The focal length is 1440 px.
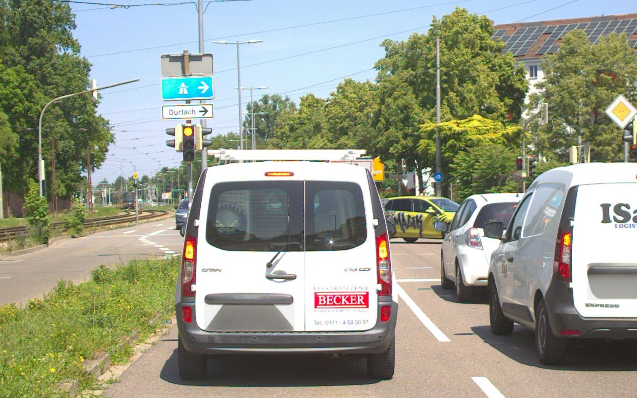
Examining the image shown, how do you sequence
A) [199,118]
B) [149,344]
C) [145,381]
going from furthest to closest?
[199,118] > [149,344] > [145,381]

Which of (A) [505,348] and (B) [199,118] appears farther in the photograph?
(B) [199,118]

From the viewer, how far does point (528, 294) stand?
1393 centimetres

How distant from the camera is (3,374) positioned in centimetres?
936

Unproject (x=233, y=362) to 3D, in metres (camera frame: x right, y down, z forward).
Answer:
(-0.69, 1.32, 11.68)

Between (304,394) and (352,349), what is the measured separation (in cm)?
51

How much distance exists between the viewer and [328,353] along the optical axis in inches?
434

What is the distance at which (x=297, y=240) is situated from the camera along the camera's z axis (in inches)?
435

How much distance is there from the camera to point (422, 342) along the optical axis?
1457 centimetres

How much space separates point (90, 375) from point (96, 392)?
0.17 meters

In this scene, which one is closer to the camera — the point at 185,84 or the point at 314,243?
the point at 314,243

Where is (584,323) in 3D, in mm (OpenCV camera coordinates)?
(2234, 1035, 12034)

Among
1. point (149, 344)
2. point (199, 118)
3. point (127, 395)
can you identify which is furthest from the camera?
point (199, 118)

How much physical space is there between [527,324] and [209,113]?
18901 millimetres

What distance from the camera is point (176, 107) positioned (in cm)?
3297

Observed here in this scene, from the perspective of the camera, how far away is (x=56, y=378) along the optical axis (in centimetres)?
962

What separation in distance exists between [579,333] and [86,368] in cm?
407

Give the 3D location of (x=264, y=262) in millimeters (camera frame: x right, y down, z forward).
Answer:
(-415, 489, 11136)

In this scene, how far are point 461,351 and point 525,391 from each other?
2.72 m

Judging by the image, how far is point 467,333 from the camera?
1559cm

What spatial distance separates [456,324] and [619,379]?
16.6ft

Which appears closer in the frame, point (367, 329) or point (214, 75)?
point (367, 329)

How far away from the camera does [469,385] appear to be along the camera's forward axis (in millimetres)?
11390
